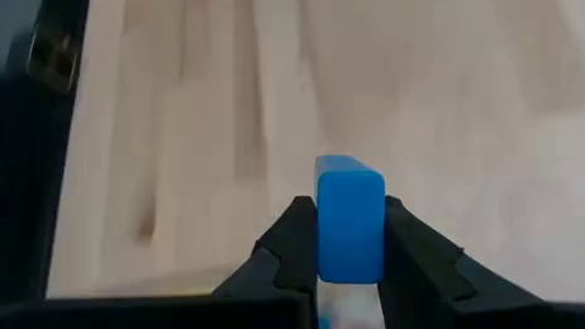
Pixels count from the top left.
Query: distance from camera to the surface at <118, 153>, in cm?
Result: 35.8 cm
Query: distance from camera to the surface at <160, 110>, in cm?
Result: 36.0 cm
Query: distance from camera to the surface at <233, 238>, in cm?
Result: 30.1 cm
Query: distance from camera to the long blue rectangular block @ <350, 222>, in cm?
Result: 9.1 cm
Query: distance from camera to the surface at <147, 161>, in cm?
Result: 34.6 cm
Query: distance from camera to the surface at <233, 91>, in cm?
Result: 34.4 cm
